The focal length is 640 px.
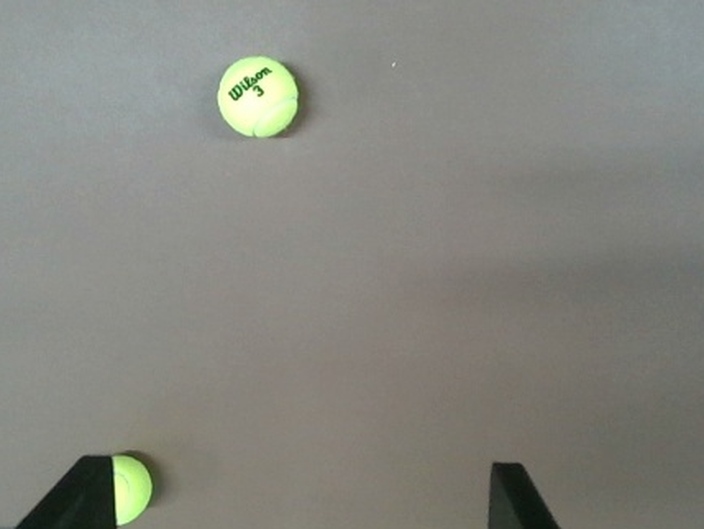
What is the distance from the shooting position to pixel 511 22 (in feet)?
1.847

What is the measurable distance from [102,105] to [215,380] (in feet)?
0.952

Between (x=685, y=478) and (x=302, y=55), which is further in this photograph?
(x=685, y=478)

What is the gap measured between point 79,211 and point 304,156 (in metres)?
0.227

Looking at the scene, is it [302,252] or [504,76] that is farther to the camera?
[302,252]

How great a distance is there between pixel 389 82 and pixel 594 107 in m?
0.188

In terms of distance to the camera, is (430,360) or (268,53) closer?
(268,53)

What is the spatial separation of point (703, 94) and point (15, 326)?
0.700 meters

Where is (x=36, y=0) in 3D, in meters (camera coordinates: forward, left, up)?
(0.569, 0.288, 0.241)

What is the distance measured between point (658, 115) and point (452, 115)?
188 mm

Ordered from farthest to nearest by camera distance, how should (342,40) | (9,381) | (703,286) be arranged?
(9,381) → (703,286) → (342,40)

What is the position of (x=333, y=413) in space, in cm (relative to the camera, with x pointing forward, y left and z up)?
(65.6, 1.9, -15.3)

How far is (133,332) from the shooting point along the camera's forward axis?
642mm

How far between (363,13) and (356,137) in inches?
4.28

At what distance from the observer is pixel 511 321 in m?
0.628

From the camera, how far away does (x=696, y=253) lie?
60.7 cm

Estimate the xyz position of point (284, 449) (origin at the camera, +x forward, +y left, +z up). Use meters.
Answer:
(0.668, 0.071, -0.193)

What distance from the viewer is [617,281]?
2.019 feet

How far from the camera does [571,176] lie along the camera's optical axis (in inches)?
23.35

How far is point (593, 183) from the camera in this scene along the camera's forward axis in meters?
0.594

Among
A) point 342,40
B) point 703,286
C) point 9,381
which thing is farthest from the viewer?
point 9,381

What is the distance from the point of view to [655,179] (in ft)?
1.941

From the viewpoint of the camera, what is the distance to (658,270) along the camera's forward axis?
61.2 centimetres
